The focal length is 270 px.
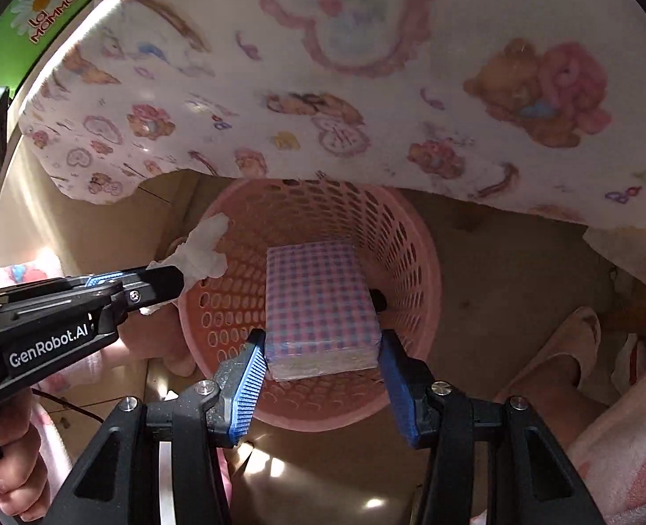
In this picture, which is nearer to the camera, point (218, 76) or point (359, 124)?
point (218, 76)

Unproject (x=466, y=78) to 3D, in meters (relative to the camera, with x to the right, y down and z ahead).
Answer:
(0.029, -0.037, 0.040)

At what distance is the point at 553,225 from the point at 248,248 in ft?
1.66

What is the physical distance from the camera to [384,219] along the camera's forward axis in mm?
265

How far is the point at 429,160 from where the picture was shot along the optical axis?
9.6 centimetres

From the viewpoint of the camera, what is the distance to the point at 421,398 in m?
0.07

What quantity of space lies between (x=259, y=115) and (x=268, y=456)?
0.53 m

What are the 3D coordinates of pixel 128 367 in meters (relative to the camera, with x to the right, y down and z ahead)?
(-0.421, 0.225, 0.446)

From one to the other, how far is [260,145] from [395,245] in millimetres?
187

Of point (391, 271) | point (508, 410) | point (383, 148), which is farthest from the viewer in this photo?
point (391, 271)

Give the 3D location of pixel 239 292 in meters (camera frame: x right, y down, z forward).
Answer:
(-0.105, 0.037, 0.330)

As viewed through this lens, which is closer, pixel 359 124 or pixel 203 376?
pixel 359 124

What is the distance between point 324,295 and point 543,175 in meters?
0.10

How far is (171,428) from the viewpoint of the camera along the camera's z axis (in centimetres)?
6.0

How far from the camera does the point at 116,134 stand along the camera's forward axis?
120 mm

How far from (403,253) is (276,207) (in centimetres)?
15.0

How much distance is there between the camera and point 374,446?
375mm

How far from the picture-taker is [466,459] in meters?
0.05

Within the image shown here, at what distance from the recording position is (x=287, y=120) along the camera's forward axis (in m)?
0.10

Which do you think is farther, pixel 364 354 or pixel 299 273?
pixel 299 273

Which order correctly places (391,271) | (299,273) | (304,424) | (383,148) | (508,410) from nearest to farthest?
1. (508,410)
2. (383,148)
3. (299,273)
4. (304,424)
5. (391,271)

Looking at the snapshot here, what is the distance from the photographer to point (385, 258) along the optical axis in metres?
0.35

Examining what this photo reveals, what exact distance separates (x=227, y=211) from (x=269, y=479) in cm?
49.6
